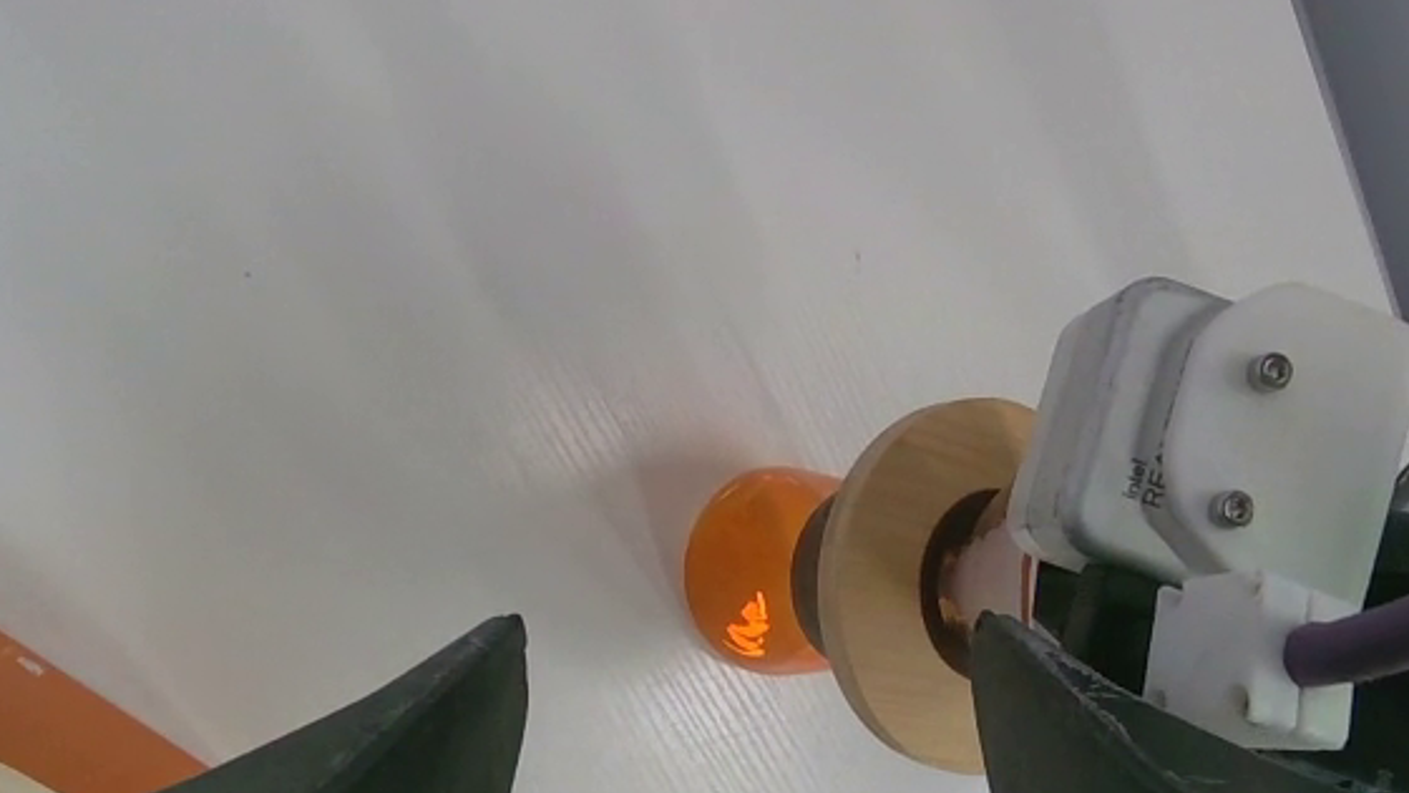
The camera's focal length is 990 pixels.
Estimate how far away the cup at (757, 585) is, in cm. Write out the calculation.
Physical size ≈ 8.5 cm
Endpoints: (753, 670), (764, 469)
Apparent size = √((764 - 753)² + (670 - 469)²) = 201 px
Distance = focal length · physical size / apparent size = 990 · 8.5 / 201 = 41.9 cm
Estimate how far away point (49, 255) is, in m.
0.306
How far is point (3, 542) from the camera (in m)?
0.299
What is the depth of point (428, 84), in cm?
36.5
